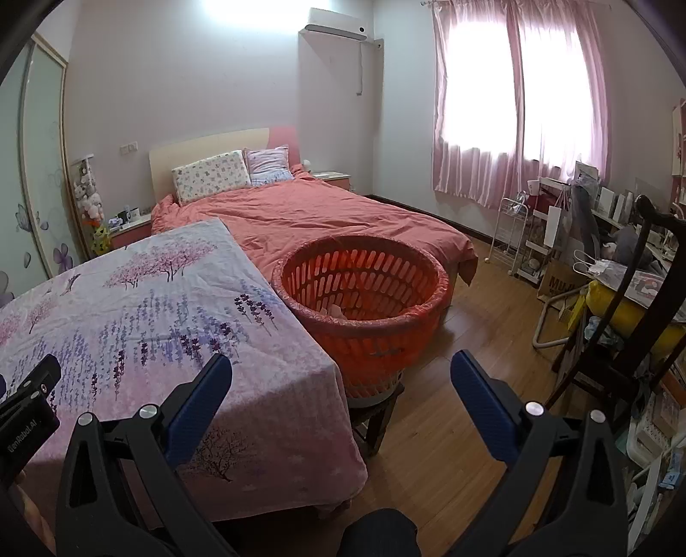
[INFO] line length the surface at (432, 252) to the surface at (352, 139): 94.1 in
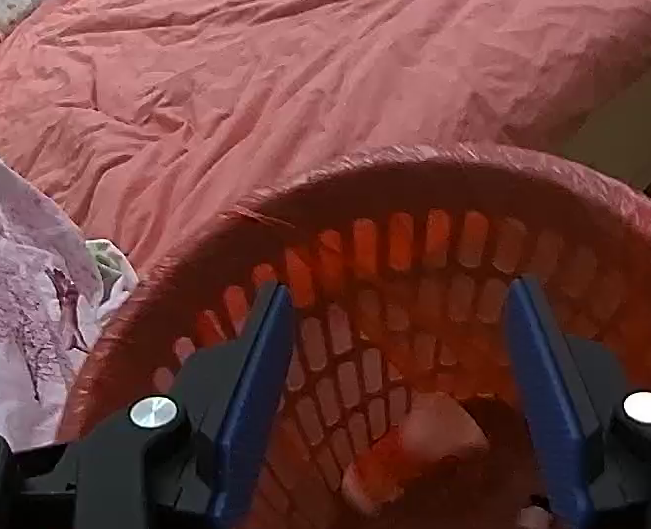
[INFO] line length the surface at (236, 43) to the surface at (564, 232): 34.0 in
